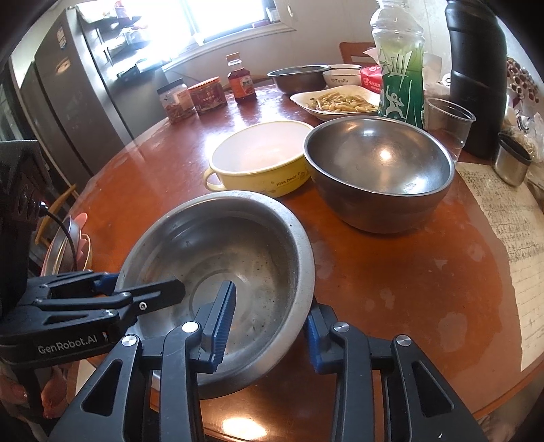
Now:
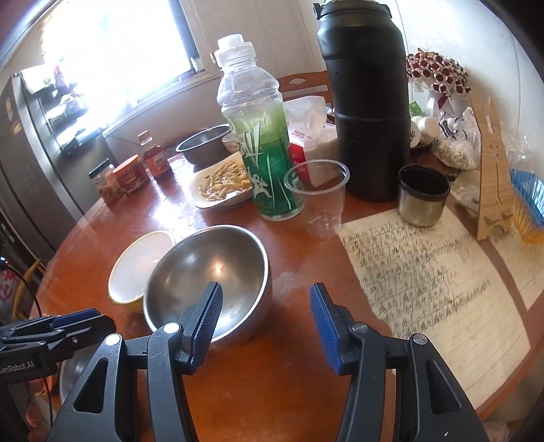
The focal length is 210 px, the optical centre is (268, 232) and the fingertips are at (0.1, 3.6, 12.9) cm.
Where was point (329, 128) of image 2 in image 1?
[440, 85]
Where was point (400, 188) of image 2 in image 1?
[499, 146]
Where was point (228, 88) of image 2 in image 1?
[384, 16]
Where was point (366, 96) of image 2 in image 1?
[480, 66]
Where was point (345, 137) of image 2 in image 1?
[458, 94]
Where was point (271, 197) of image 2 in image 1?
[404, 118]
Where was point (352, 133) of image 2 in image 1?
[467, 91]
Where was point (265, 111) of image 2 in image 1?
[416, 45]
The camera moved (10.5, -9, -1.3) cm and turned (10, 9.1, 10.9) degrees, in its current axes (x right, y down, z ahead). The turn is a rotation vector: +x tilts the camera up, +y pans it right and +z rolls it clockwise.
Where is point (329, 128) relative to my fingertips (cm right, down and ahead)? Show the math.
Match in image 1: (440, 85)
Lens distortion: too large to triangulate
Estimated depth ≈ 28.0 cm
Right of the camera ≈ 9.3 cm
Down from the camera ≈ -15.8 cm
Offset = (right, down, depth) − fingertips = (9.3, -15.8, 28.0) − (0.1, 3.6, 12.9) = (9.2, -19.4, 15.1) cm
Between the fingers? no
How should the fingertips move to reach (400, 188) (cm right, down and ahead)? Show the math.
Match in image 1: (499, 146)
Lens distortion: too large to triangulate
Estimated depth ≈ 20.1 cm
Right of the camera ≈ 15.0 cm
Down from the camera ≈ -5.0 cm
Offset = (right, down, depth) − fingertips = (15.0, -5.0, 20.1) − (0.1, 3.6, 12.9) = (14.9, -8.6, 7.2) cm
Between the fingers? no
